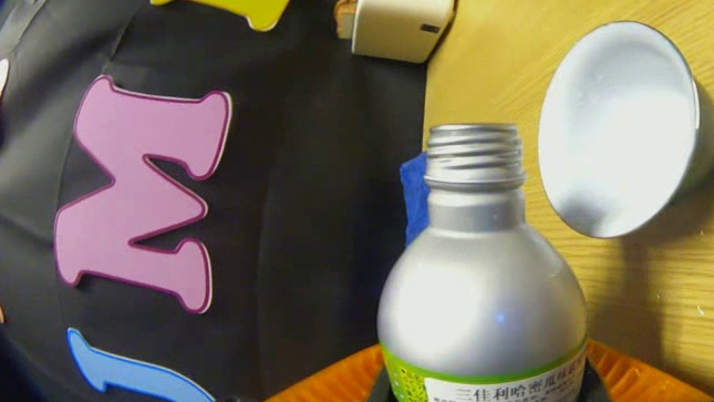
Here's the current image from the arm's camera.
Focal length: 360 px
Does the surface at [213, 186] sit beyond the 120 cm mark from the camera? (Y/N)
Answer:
N.
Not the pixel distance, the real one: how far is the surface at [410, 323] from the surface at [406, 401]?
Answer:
4 cm.
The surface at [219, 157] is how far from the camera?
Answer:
51 cm.
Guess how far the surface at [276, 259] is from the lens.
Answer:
51 cm.
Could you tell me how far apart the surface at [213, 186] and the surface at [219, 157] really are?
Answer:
5 cm.
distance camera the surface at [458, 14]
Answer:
47 cm.
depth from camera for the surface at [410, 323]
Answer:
9 cm.
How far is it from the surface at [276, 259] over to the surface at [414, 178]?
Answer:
24 cm.
